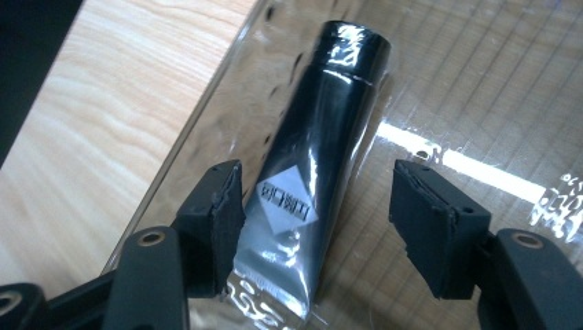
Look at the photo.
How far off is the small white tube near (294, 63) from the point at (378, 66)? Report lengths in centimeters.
Not in this picture.
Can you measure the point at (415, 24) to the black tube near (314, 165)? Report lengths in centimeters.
10.0 cm.
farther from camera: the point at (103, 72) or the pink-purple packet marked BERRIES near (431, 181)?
Not visible.
